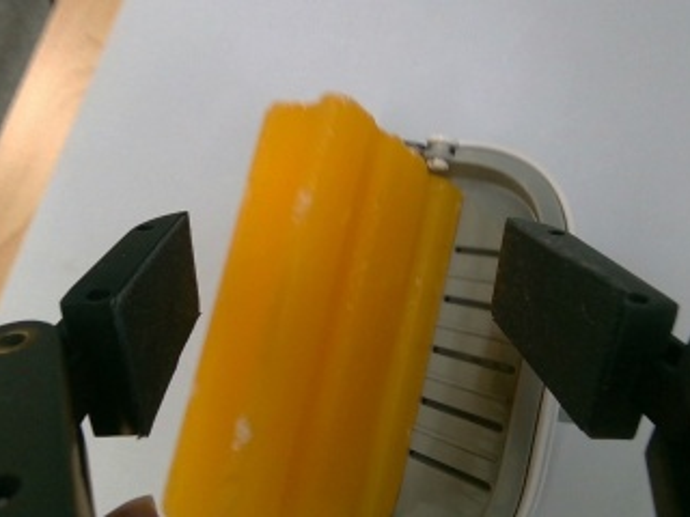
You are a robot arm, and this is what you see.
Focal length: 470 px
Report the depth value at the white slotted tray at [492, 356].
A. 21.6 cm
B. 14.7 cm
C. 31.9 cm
B. 14.7 cm
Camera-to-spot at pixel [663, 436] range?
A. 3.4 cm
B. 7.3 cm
B. 7.3 cm
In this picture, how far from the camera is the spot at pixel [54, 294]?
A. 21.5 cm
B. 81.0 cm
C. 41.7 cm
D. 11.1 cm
A. 21.5 cm
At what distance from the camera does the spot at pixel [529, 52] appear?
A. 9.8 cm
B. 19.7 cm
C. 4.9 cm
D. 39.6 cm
B. 19.7 cm
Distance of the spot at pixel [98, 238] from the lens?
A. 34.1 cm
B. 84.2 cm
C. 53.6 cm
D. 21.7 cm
D. 21.7 cm
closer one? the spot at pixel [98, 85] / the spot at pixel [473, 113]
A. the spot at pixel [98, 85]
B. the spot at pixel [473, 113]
B. the spot at pixel [473, 113]
